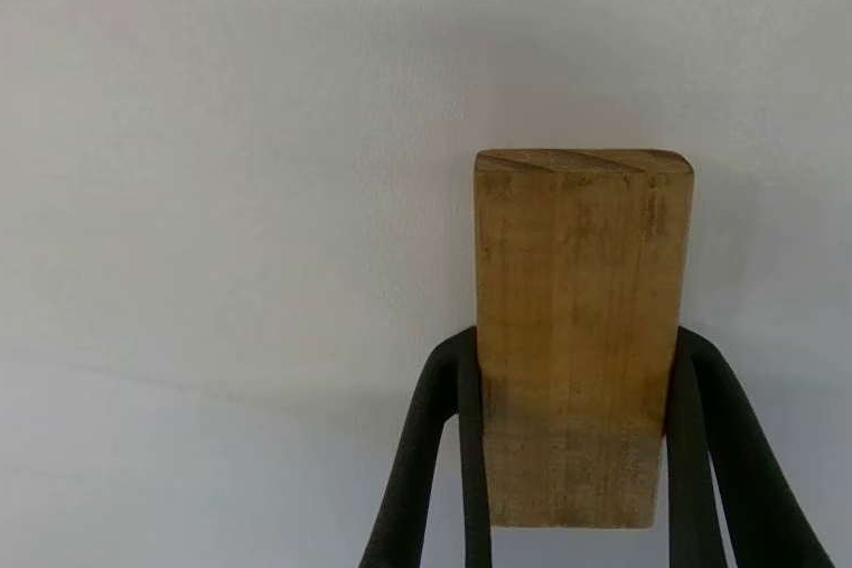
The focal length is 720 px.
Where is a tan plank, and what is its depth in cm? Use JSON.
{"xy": [582, 210], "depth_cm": 11.3}
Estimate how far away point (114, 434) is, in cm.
16.8
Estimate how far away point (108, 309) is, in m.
0.15
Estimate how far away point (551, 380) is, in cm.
12.7
